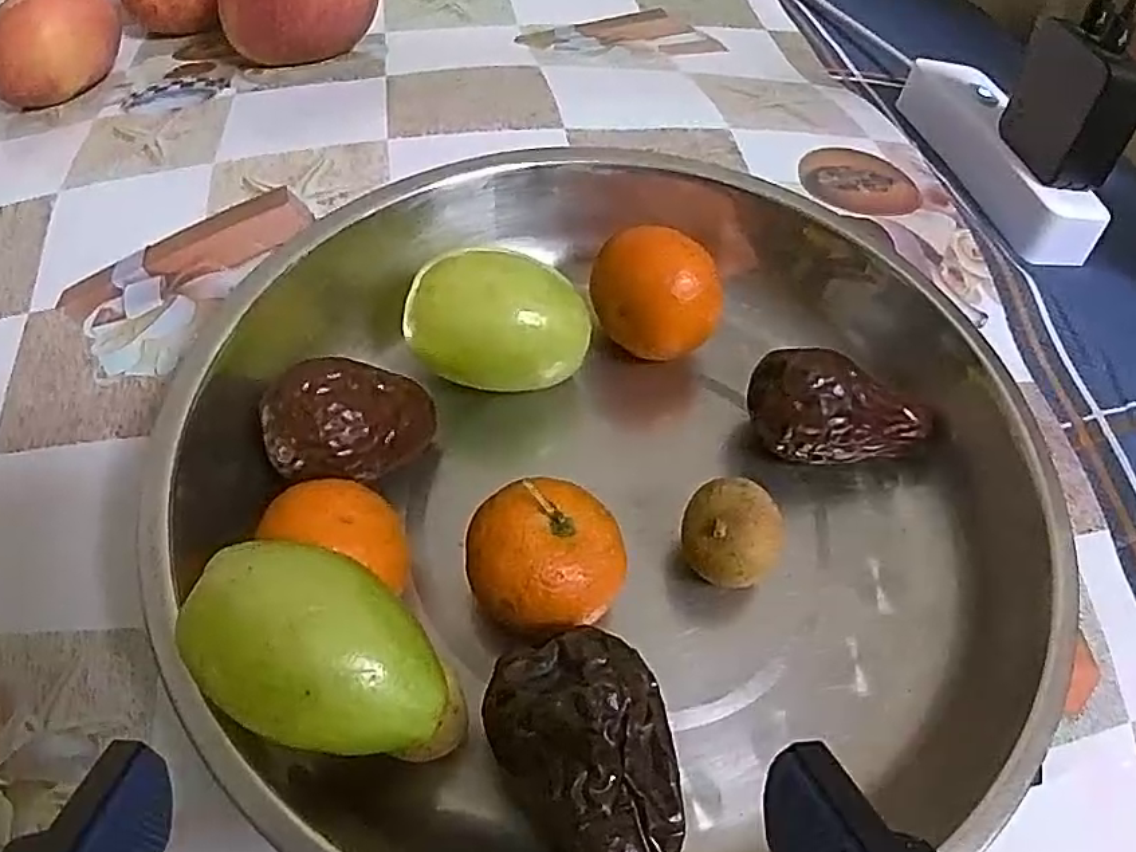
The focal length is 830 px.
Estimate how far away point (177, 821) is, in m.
0.174
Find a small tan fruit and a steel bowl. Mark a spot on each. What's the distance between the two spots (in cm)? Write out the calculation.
Small tan fruit: at (730, 522), depth: about 18.4 cm
Steel bowl: at (908, 632), depth: about 19.3 cm
Difference in the image plane: about 6.2 cm
Depth difference = 19.3 - 18.4 = 0.9 cm
Total distance = sqrt(difference in the image plane^2 + depth difference^2) = sqrt(6.2^2 + 0.9^2) = 6.3 cm
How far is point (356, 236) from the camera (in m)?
0.227
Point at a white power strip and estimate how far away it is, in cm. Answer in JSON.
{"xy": [952, 105], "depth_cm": 28.2}
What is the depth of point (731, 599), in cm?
20.0
